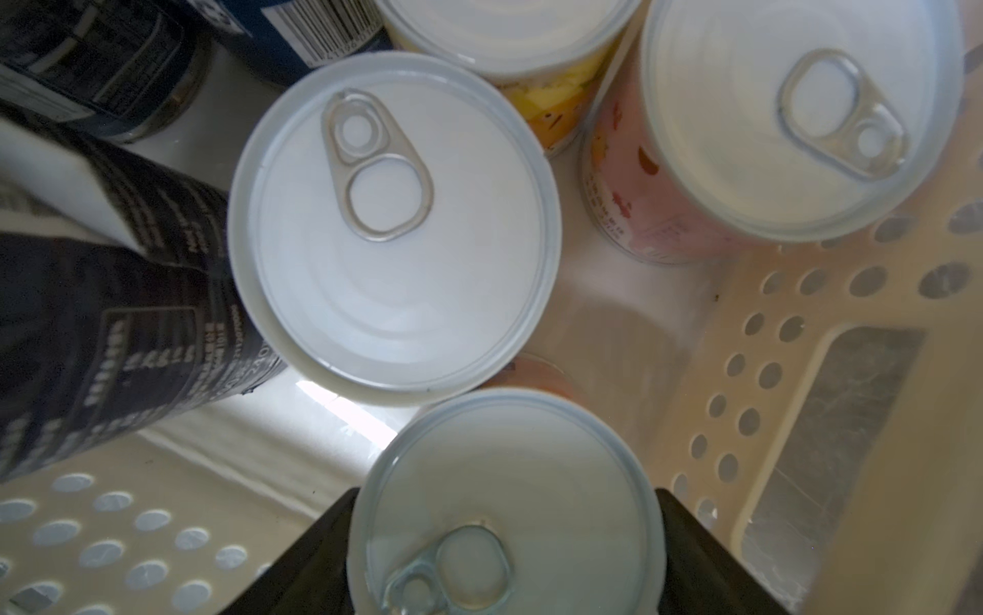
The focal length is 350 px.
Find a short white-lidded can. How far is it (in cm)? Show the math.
Pixel: (394, 201)
Edges: (229, 213), (560, 243)
Size in the image = sqrt((560 - 229)^2 + (243 - 213)^2) = 332 px
True size ≈ 7.6 cm
Depth = focal length * true size / size in the image = 350 * 7.6 / 332 = 8.0 cm
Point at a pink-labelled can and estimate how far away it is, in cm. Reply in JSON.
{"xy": [773, 122], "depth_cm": 8.3}
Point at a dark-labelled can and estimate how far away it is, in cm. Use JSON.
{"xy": [104, 65], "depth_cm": 10.9}
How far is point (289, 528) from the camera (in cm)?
13.9
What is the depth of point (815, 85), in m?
0.082
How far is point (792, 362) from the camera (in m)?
0.104
